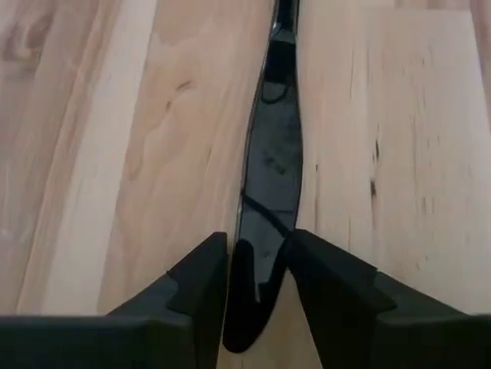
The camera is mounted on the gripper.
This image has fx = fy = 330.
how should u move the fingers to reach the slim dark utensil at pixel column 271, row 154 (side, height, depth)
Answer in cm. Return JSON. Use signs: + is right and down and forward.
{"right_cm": 0.2, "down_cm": -3.2, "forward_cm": -0.3}
